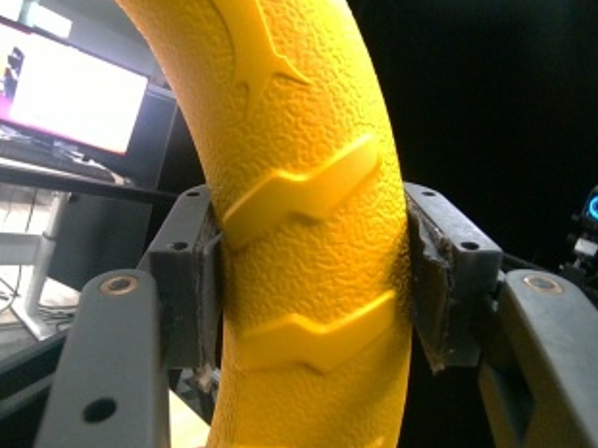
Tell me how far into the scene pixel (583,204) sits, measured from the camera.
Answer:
1004 millimetres.
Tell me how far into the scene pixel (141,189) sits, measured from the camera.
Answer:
1307 millimetres.
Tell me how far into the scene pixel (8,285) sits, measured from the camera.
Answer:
1936 millimetres.
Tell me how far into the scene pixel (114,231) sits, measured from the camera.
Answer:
1902 millimetres.
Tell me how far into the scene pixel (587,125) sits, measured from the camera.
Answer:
1009 millimetres.
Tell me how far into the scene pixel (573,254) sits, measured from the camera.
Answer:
1015 millimetres.
